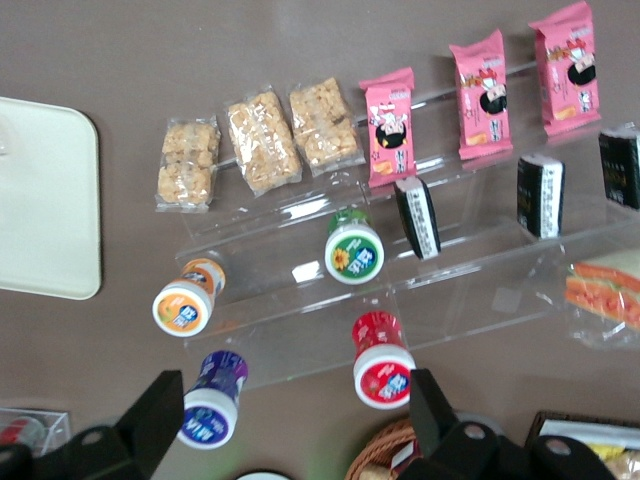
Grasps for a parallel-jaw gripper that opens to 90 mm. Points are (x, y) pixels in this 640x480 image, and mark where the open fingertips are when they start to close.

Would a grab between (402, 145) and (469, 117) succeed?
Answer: No

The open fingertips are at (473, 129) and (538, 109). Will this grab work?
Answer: No

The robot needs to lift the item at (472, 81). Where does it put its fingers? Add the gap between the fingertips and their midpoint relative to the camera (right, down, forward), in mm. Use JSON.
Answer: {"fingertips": [[442, 121], [509, 97]], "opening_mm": 79, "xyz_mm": [174, -151, 441]}

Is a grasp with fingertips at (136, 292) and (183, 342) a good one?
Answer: No

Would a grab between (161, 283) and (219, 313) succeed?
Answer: Yes

